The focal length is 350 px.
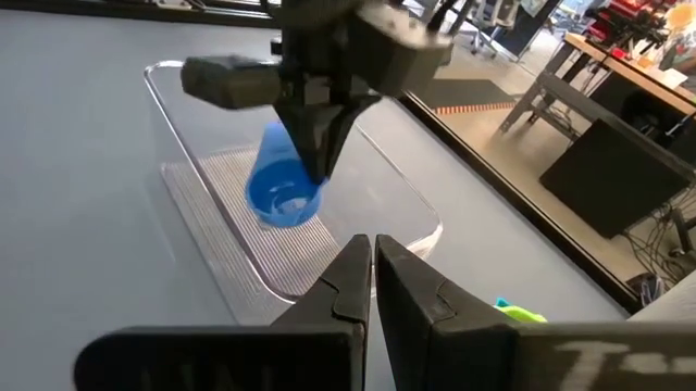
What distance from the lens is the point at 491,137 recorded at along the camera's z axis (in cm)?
293.6

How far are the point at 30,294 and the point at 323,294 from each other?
0.272m

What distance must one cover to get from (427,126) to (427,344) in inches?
23.09

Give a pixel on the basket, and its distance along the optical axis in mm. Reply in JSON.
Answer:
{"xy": [218, 255], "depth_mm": 306}

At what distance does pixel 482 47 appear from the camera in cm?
461.2

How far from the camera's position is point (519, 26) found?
13.699 ft

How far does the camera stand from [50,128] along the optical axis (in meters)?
0.338

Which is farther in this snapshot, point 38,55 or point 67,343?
point 38,55

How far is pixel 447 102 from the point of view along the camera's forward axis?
10.240ft

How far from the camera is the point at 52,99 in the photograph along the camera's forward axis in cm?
36.4

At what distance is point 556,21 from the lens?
12.658ft

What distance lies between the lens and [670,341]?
0.119 feet

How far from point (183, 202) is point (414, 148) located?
13.65 inches

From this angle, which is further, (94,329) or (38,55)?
(38,55)

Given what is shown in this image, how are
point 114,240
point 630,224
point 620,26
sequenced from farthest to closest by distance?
point 620,26 > point 630,224 > point 114,240

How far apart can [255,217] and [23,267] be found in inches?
6.77

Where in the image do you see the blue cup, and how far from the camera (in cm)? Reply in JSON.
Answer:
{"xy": [282, 186], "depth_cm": 28.1}

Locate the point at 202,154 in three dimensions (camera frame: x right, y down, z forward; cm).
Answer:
(-15.3, -4.5, 38.0)

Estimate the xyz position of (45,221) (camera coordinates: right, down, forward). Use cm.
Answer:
(-23.5, 1.9, 27.5)
